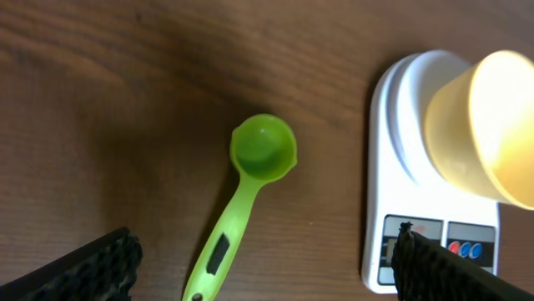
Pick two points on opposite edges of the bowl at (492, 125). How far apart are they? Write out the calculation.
Actual span: about 9.4 cm
Edge pixels: (478, 63), (478, 195)
Span in the image = 195 - 63 = 132 px
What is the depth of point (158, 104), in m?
0.19
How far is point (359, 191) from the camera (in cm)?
23.5
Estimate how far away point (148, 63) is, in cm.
18.8
